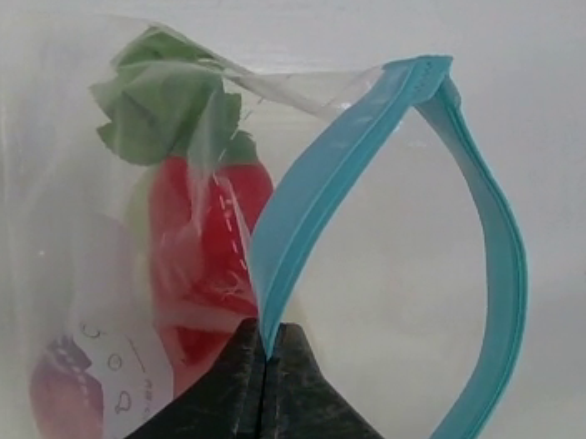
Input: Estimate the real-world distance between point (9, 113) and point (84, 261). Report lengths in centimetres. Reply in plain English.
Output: The distance separating point (9, 113) and point (84, 261) is roughly 6.8 cm.
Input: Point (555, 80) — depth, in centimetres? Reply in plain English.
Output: The distance between the lens and point (555, 80) is 39.0 cm.
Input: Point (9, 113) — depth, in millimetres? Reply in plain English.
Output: The depth of point (9, 113) is 269 mm.
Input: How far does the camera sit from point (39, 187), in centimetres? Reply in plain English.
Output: Along the camera's viewing axis, point (39, 187) is 27.5 cm out.
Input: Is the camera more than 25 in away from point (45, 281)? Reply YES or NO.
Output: NO.
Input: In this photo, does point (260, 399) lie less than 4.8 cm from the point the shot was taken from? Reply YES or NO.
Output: NO.
